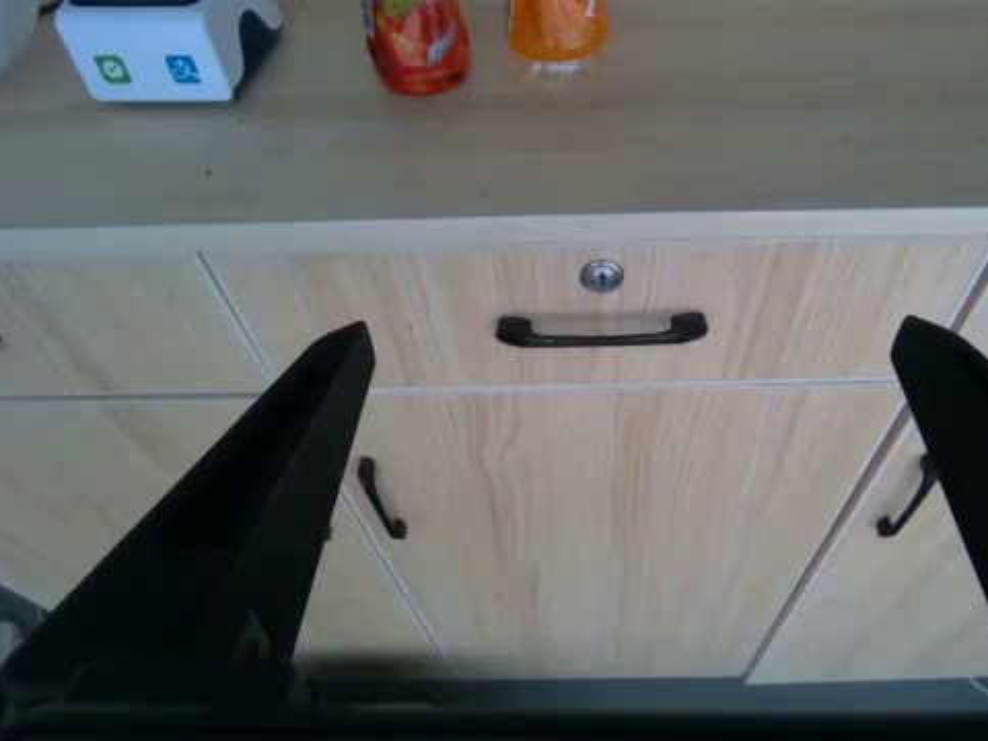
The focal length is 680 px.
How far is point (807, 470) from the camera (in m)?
0.521
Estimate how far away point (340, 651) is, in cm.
92.8
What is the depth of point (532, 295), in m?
0.360
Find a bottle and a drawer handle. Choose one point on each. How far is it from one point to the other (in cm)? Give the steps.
Bottle: at (418, 44), depth ≈ 38.7 cm
Drawer handle: at (688, 328), depth ≈ 37.0 cm
Difference across the image ≈ 22.5 cm
Depth difference = 38.7 - 37.0 = 1.7 cm
Straight-line distance = √(difference across the image² + depth difference²) = √(22.5² + 1.7²) = 22.6 cm
